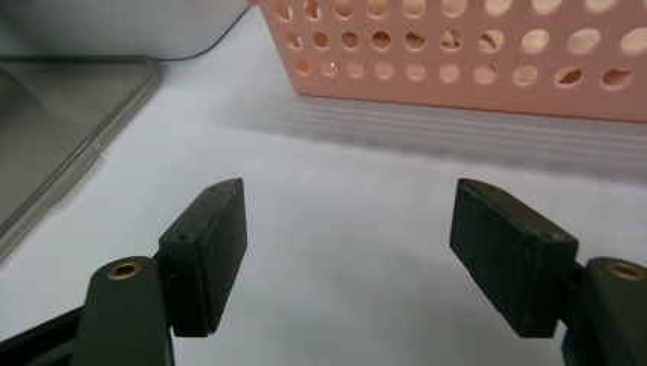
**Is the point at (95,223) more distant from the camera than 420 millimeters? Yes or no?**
no

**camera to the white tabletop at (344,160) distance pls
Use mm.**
roughly 162 millimeters

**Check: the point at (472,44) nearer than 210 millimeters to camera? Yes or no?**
yes

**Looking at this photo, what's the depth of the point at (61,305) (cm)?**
roughly 14.4 centimeters

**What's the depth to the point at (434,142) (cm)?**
roughly 15.6 centimeters

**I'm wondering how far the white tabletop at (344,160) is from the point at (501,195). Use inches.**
roughly 3.3 inches

